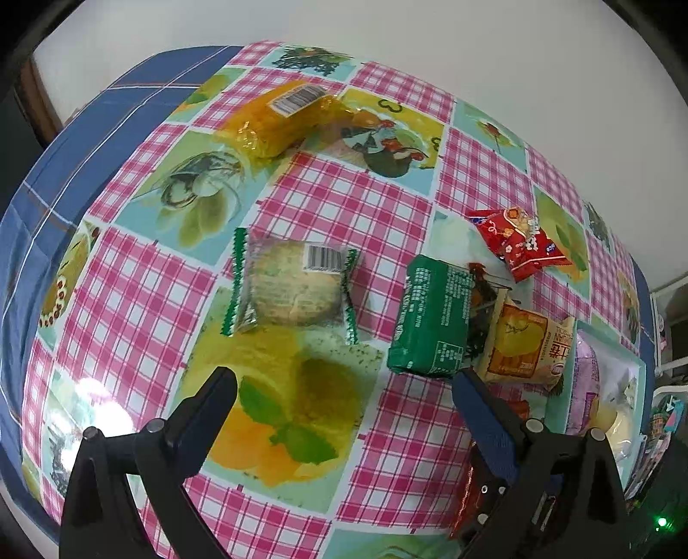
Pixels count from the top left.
The depth at the yellow packet seen at (275, 120) is 15 cm.
Comparing how far the pink-checked fruit-print cloth seen at (344, 206) and pixel (274, 333) are from the camera, the farther is the pink-checked fruit-print cloth seen at (344, 206).
The Euclidean distance from the green packet seen at (434, 318) to pixel (441, 164) measures 16 cm.
When pixel (320, 145) and the green packet seen at (434, 318) are compared by camera distance, the farther is pixel (320, 145).
The range from the camera to pixel (300, 410) is 14 cm.
The yellow packet seen at (275, 120) and the pink-checked fruit-print cloth seen at (344, 206) are 8 cm apart.
